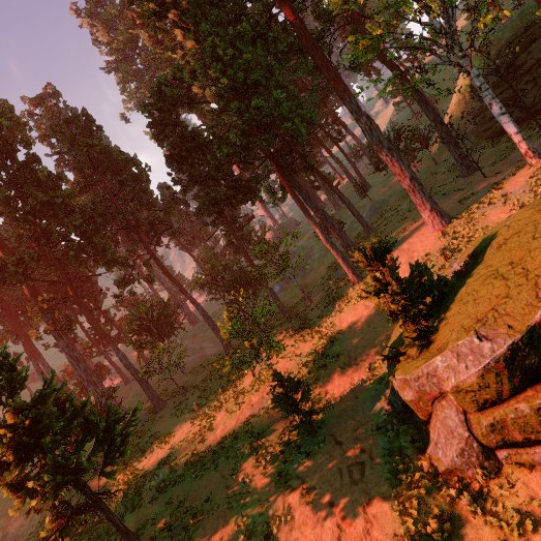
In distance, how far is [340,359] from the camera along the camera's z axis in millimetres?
18867

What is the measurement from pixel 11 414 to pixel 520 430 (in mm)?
15815

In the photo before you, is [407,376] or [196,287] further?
[196,287]

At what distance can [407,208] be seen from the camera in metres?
30.0

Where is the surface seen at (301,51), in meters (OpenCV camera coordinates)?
(2.31, -16.44, 24.06)

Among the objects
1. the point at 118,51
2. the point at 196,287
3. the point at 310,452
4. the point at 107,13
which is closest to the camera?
the point at 310,452

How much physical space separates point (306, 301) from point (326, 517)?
22.1 m

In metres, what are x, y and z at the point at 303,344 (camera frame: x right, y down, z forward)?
(2.25, 5.07, 23.16)

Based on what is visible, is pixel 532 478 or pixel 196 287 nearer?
pixel 532 478

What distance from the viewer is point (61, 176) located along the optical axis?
101 feet

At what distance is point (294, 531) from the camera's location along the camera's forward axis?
12.1 meters

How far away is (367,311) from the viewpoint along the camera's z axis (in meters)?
20.7

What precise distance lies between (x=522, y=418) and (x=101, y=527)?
2413 centimetres

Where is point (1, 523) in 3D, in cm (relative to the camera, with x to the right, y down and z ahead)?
(-2543, 2385, 3166)

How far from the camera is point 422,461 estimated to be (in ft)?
36.2

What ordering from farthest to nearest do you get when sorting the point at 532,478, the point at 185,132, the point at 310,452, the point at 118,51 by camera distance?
the point at 118,51
the point at 185,132
the point at 310,452
the point at 532,478

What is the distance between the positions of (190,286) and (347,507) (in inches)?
2250

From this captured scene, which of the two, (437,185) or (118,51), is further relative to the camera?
(118,51)

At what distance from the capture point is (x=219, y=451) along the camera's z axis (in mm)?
18387

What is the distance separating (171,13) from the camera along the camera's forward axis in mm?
21102

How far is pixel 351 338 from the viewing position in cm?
1963

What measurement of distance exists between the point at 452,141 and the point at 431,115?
2.76 m

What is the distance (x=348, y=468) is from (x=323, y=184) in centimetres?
4056
